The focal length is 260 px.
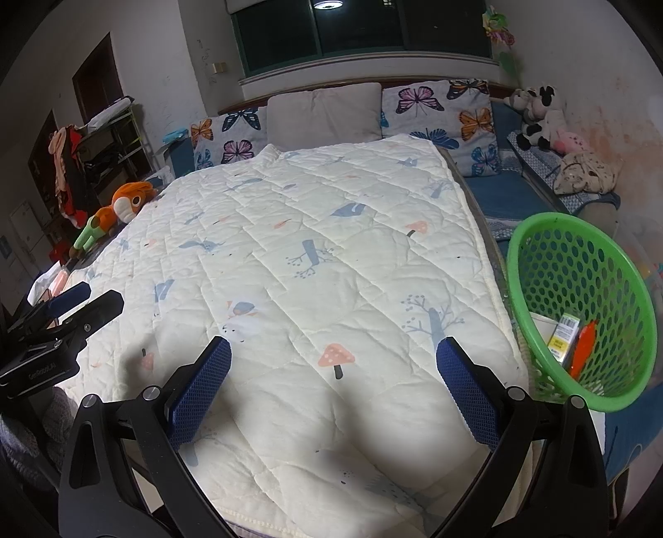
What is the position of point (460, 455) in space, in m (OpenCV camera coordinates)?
(0.083, 0.124, 0.117)

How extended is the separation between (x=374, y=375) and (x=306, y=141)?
1151 millimetres

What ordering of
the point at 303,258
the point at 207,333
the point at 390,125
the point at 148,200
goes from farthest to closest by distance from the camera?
the point at 390,125
the point at 148,200
the point at 303,258
the point at 207,333

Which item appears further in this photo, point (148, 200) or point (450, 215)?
point (148, 200)

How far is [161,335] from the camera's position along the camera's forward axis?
0.23 metres

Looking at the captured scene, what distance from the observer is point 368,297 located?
232mm

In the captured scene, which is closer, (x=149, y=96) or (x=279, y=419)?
(x=279, y=419)

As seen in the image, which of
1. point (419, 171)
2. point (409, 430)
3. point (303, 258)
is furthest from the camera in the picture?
point (419, 171)

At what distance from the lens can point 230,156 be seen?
3.888 feet

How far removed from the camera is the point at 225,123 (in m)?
1.11

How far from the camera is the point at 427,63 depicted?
131.5cm

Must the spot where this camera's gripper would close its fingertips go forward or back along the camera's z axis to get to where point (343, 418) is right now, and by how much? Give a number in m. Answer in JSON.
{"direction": "forward", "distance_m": 0.027}

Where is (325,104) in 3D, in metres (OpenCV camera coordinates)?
(-0.035, -0.757, 1.016)

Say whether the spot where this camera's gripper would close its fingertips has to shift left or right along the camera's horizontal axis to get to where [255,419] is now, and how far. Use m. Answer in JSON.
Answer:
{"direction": "left", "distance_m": 0.060}

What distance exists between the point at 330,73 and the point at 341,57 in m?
0.16

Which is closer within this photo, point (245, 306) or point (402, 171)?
point (245, 306)

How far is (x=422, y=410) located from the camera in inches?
5.84

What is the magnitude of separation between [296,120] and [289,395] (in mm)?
1213

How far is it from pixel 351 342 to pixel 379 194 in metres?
0.24

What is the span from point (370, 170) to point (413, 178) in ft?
0.28

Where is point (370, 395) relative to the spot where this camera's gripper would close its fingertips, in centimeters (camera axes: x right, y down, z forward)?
(2.5, 5.5, 3.6)

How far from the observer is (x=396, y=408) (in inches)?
6.07

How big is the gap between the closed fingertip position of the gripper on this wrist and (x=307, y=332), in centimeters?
9.1

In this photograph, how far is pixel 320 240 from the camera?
0.30 metres

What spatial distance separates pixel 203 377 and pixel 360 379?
0.12 meters

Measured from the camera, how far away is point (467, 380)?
7.3 centimetres

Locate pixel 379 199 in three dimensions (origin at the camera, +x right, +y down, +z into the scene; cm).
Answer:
(6.5, -9.7, 35.2)
